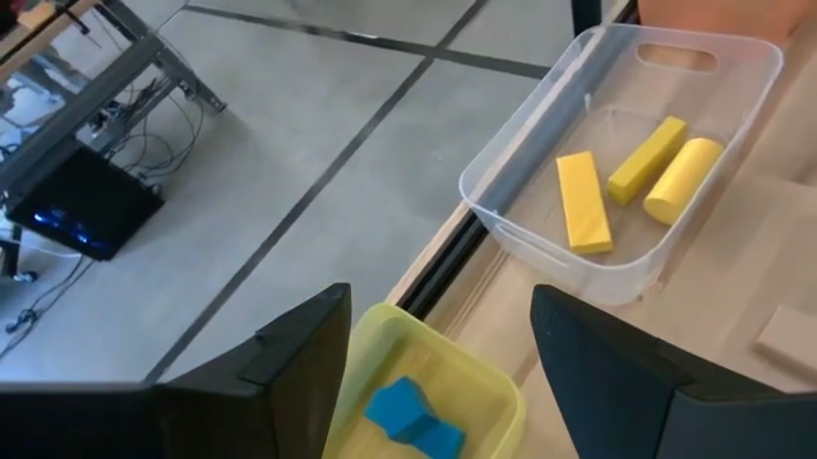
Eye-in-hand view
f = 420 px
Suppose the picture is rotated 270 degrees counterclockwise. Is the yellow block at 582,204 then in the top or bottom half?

bottom

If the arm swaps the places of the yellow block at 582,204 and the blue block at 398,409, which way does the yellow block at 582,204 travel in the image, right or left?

left

